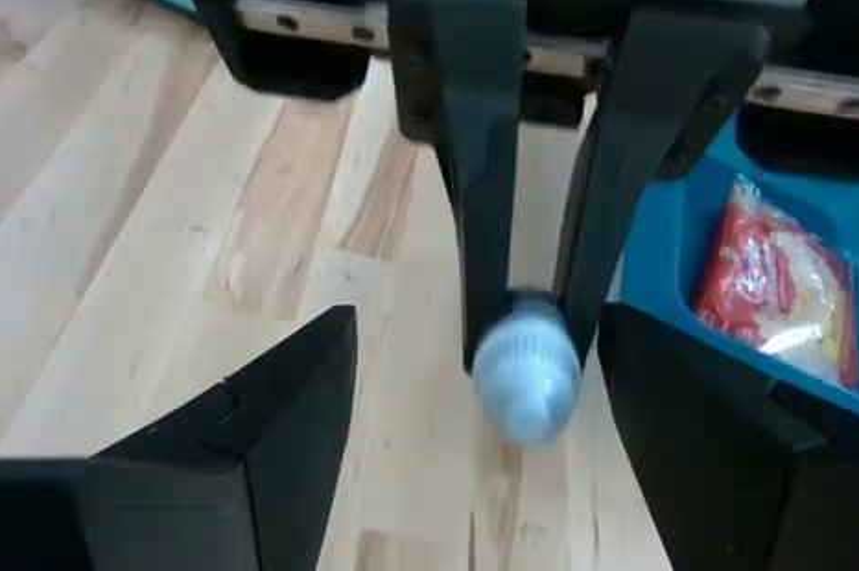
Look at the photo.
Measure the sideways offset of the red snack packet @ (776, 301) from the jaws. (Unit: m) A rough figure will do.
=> 0.19 metres right
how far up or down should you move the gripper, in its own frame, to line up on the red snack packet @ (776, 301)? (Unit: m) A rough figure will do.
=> 0.10 metres down
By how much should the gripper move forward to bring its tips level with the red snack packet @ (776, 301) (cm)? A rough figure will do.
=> About 22 centimetres
